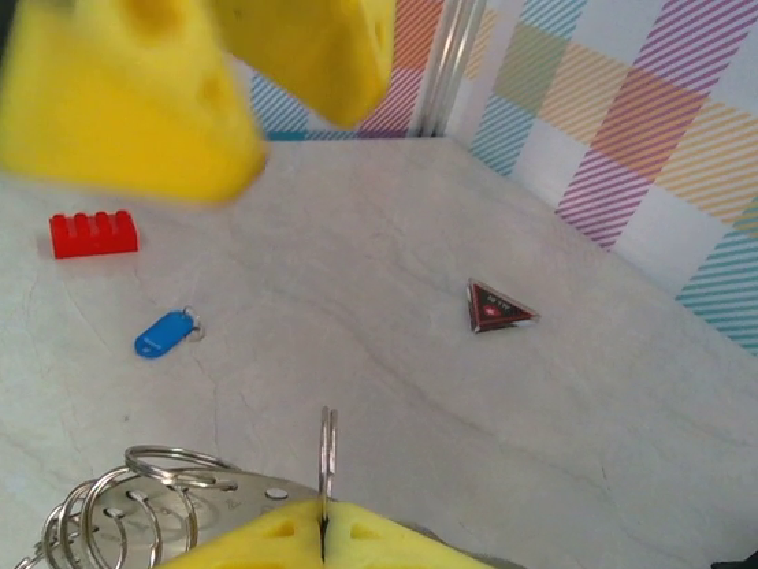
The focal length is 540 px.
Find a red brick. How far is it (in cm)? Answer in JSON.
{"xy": [93, 234], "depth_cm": 42.3}
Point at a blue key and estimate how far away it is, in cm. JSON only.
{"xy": [167, 333], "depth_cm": 36.8}
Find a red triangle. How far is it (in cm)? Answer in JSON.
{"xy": [501, 307], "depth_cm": 45.7}
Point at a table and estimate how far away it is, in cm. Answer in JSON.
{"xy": [541, 453], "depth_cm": 35.1}
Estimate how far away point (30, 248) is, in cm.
42.4
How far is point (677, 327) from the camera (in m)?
0.494
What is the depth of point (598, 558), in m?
0.299
